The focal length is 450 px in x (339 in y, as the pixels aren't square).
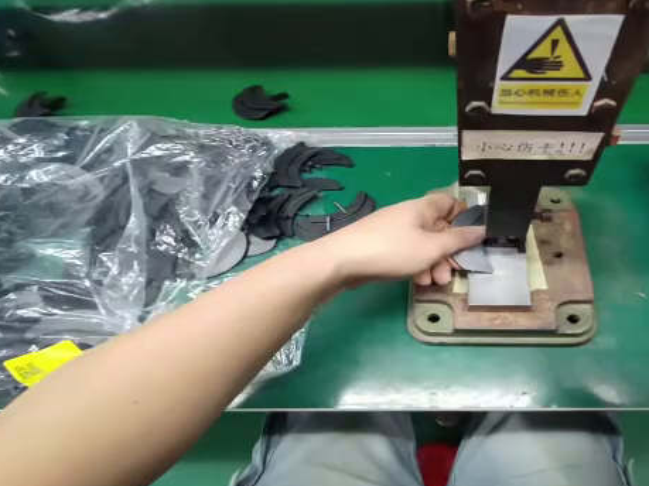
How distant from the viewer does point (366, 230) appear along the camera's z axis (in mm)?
319

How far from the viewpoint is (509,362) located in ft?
1.18

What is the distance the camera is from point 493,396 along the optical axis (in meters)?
0.34

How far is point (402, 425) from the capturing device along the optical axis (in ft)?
1.80

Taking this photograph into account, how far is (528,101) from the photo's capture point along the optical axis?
195mm

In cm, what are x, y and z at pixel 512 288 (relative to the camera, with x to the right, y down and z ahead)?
(15.1, 4.9, 34.4)

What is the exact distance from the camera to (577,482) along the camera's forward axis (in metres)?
0.40

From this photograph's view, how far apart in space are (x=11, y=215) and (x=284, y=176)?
0.908 feet

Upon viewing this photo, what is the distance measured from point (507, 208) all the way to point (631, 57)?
147 millimetres

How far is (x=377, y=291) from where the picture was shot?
0.44m

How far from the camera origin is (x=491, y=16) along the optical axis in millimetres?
163

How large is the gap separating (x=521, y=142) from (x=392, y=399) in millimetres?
285

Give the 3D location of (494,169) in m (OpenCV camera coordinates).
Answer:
(0.098, -0.058, 0.253)

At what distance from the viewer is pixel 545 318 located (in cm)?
33.9

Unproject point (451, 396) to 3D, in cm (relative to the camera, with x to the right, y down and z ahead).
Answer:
(10.2, 17.1, 35.3)
